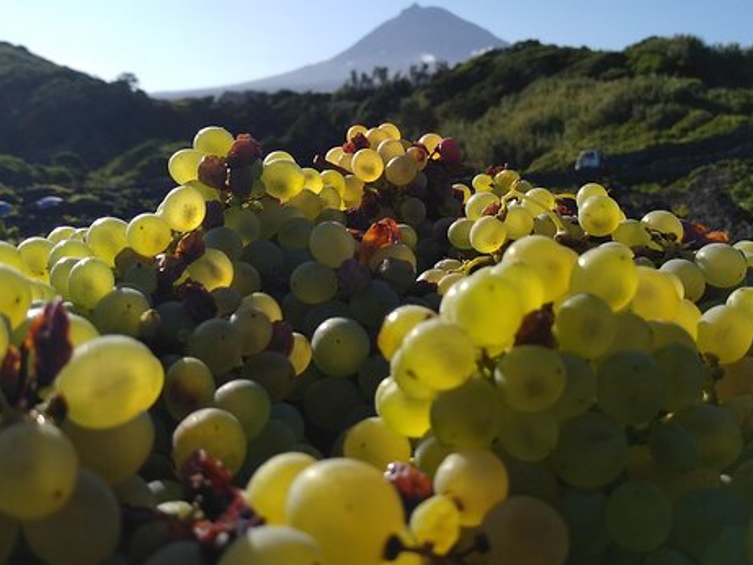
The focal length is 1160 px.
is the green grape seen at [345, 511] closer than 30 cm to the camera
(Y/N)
Y
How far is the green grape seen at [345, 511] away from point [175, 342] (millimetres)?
Just about 33 mm.
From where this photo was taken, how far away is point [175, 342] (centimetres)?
16.1 cm from the camera.
